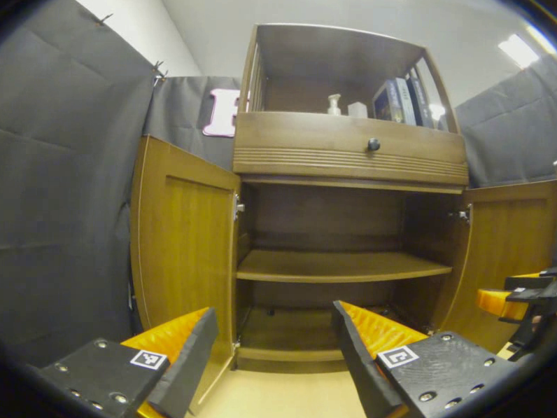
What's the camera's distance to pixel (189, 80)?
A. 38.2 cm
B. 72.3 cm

A

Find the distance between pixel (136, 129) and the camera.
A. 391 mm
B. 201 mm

A

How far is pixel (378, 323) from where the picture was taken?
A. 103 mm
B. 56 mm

A

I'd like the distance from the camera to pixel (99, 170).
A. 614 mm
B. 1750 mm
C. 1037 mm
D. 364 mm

D

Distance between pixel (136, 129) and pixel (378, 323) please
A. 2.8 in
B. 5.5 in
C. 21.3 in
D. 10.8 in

C

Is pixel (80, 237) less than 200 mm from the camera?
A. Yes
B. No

B

